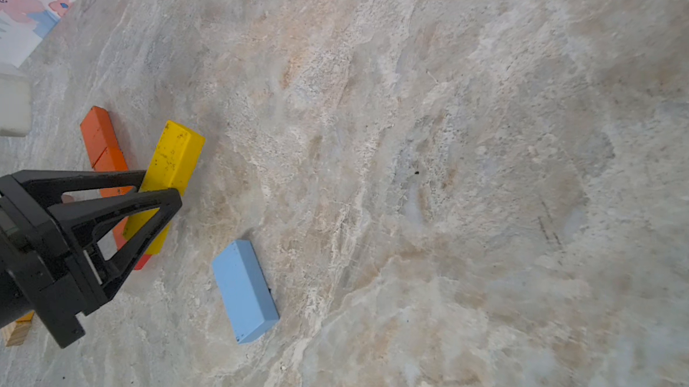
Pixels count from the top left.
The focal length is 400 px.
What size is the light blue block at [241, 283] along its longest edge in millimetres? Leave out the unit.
63
